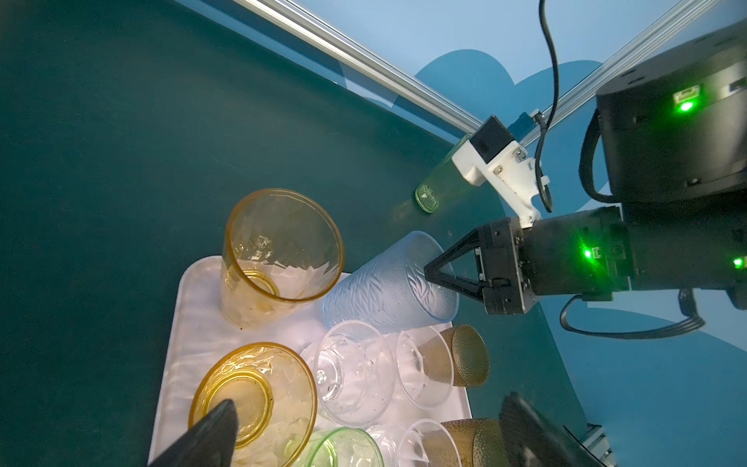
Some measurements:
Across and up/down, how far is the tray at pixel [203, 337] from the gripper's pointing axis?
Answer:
You'd move 15.0 centimeters left and 8.3 centimeters down.
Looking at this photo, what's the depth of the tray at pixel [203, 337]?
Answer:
It's 24.2 centimeters away.
